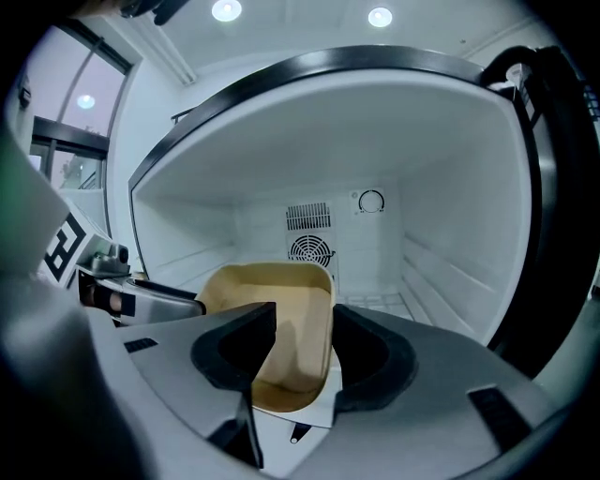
distance from camera to the wall @ (366, 248)? Reply in plain English.

254 mm.

Quick one: depth of the round fan vent @ (309, 250)? Reply in plain English.

Approximately 272 mm.

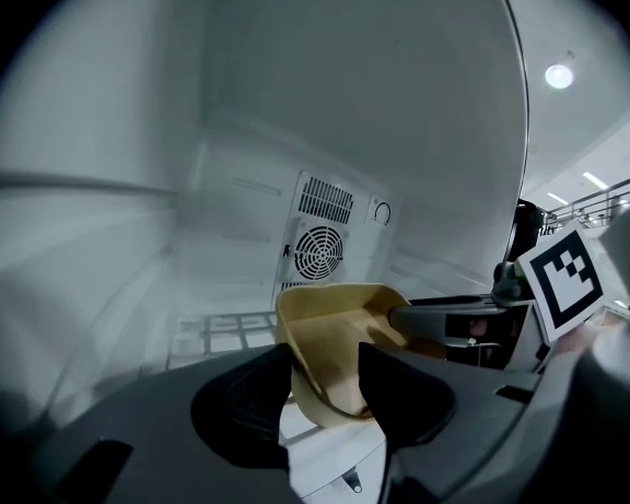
distance from camera to the tan container @ (334, 330)? Reply in plain English.

133 mm.

Quick one: depth of the surface at (363, 229)? Reply in plain English.

Approximately 278 mm.

